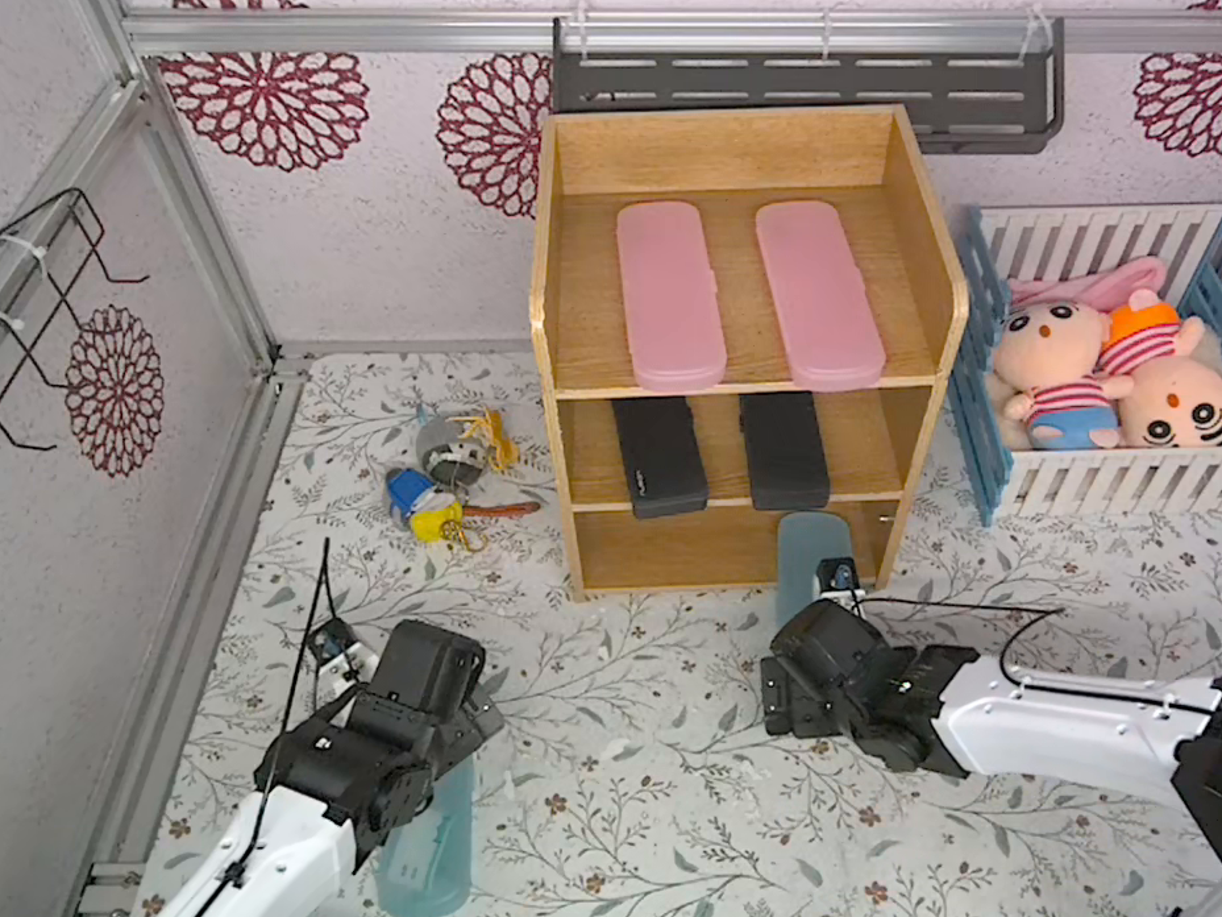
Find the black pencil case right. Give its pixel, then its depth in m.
(789, 420), 0.925 m
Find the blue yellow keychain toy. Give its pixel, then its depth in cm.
(435, 515), 103.4 cm
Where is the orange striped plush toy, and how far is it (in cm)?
(1169, 390), 100.7 cm
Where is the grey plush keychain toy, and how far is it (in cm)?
(451, 461), 105.2 cm
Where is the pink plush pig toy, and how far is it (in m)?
(1048, 341), 1.030 m
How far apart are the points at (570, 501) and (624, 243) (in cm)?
23.2
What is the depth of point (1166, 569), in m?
1.03
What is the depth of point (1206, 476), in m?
1.03
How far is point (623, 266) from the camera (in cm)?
83.3
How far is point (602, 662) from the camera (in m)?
0.97
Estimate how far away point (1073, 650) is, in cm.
97.5
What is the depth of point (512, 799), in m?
0.88
